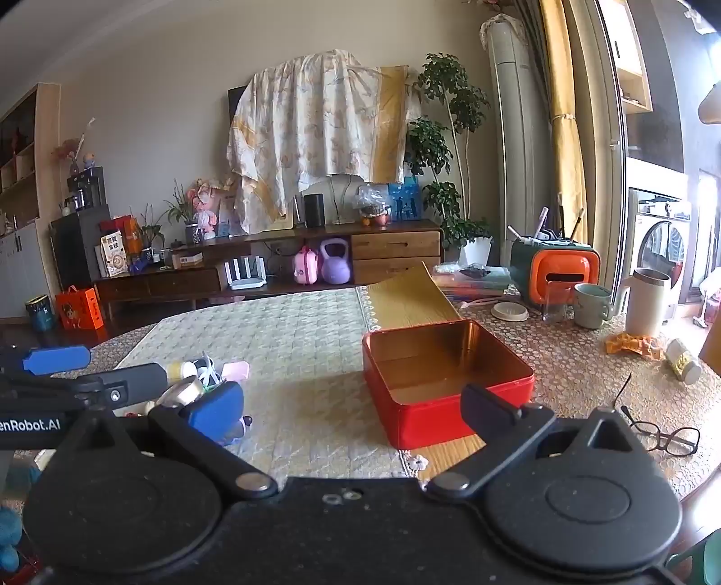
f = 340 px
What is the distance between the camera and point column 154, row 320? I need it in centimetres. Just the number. 203.1
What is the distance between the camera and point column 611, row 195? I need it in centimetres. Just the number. 129.1
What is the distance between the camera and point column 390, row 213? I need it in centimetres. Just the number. 208.6
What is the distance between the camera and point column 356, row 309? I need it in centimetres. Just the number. 74.9
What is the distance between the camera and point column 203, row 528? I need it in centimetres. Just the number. 4.1
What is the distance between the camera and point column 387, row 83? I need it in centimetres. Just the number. 173.6
